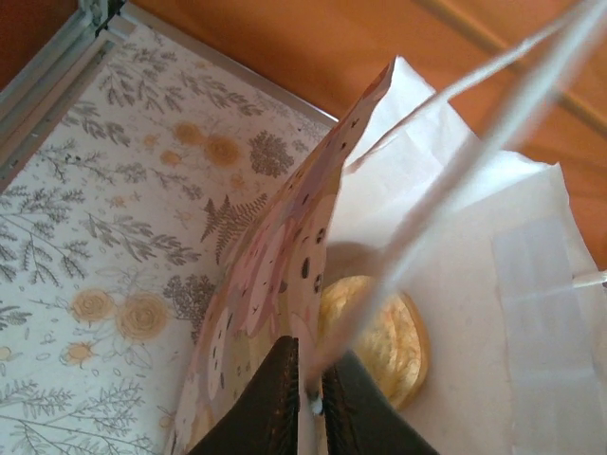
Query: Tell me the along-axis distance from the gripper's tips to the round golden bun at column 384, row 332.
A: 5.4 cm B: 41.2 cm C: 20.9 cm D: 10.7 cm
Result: D
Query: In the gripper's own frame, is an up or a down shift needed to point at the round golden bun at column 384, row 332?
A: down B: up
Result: A
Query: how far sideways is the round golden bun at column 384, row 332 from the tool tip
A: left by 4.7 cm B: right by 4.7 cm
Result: B
